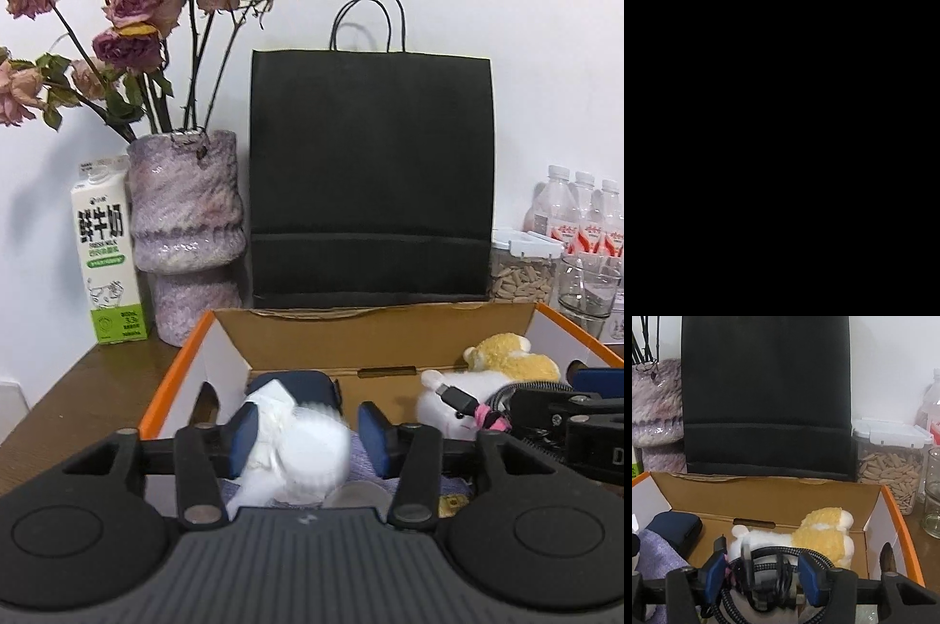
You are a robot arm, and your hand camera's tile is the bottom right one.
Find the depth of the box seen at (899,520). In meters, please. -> 0.212 meters
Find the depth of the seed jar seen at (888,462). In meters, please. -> 0.329 meters
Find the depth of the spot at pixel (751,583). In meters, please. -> 0.151 meters
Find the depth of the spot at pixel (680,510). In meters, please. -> 0.353 meters
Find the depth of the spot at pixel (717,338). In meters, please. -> 0.326 meters
